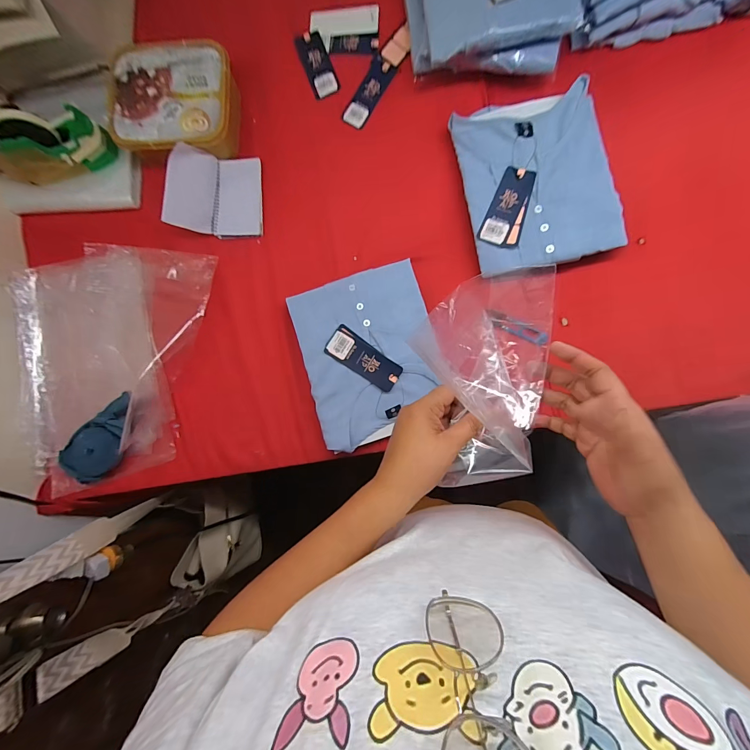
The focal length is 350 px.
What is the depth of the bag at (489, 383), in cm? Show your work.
Edge pixels: (481, 276), (481, 483)
Physical span ≈ 22.7 cm
Span in pixels = 483 - 276 = 207 px
Distance from the camera = focal length * physical span / span in pixels = 350 * 22.7 / 207 = 38.4 cm
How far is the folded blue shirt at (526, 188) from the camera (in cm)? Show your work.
Edge pixels: (519, 103), (560, 264)
Physical span ≈ 25.4 cm
Span in pixels = sqrt((560 - 519)^2 + (264 - 103)^2) = 166 px
Distance from the camera = focal length * physical span / span in pixels = 350 * 25.4 / 166 = 53.6 cm
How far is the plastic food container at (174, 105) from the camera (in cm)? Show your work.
Edge pixels: (109, 99), (239, 99)
Physical span ≈ 22.2 cm
Span in pixels = 239 - 109 = 130 px
Distance from the camera = focal length * physical span / span in pixels = 350 * 22.2 / 130 = 59.8 cm
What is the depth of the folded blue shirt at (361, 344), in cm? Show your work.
Edge pixels: (344, 278), (388, 436)
Physical span ≈ 26.0 cm
Span in pixels = sqrt((388 - 344)^2 + (436 - 278)^2) = 164 px
Distance from the camera = focal length * physical span / span in pixels = 350 * 26.0 / 164 = 55.5 cm
